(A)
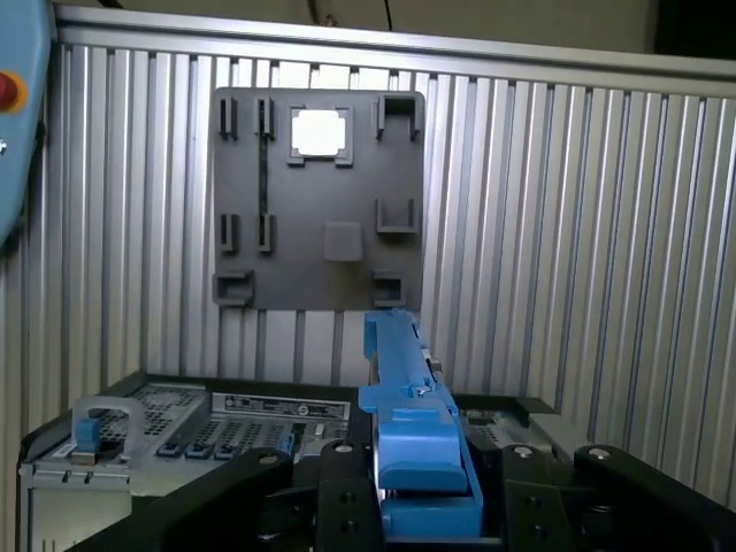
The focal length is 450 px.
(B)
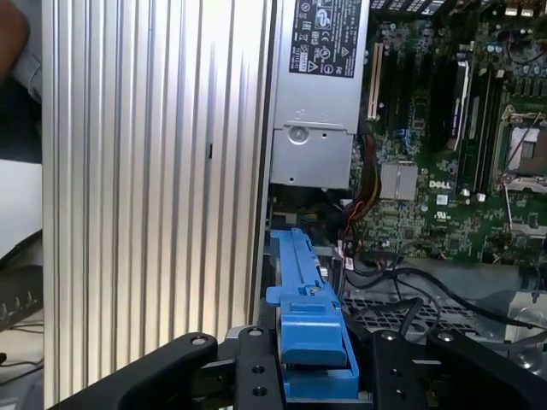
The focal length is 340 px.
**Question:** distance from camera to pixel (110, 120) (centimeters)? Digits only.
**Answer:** 43.1

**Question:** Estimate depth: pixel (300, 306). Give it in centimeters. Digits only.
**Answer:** 11.0

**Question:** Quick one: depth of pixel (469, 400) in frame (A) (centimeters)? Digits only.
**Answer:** 45.4

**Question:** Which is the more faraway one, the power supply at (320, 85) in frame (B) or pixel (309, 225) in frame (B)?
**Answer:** pixel (309, 225) in frame (B)

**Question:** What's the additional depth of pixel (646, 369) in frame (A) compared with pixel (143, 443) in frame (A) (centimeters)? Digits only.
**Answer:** 14.9

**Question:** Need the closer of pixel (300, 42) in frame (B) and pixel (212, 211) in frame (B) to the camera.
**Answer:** pixel (300, 42) in frame (B)

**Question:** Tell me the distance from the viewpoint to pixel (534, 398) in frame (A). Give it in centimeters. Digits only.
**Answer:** 45.9

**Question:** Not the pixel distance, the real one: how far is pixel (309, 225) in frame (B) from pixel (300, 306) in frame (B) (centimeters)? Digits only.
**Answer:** 24.3

